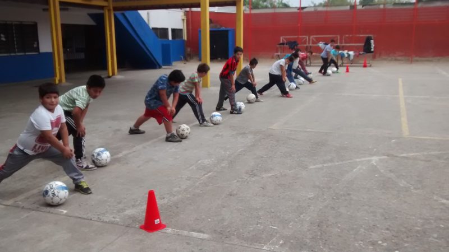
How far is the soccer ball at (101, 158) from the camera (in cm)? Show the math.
Edge pixels: (91, 157), (110, 157)
Real size ~ 29.5 cm
Apparent size = 110 - 91 = 19 px
Focal length ~ 400 px
Depth = focal length * real size / apparent size = 400 * 29.5 / 19 = 621.1 cm
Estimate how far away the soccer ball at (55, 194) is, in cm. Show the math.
Edge pixels: (42, 193), (69, 193)
Real size ~ 30.3 cm
Apparent size = 69 - 42 = 27 px
Depth = focal length * real size / apparent size = 400 * 30.3 / 27 = 448.9 cm
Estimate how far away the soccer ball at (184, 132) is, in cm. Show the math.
Edge pixels: (183, 124), (183, 139)
Real size ~ 29.3 cm
Apparent size = 139 - 124 = 15 px
Depth = focal length * real size / apparent size = 400 * 29.3 / 15 = 781.3 cm
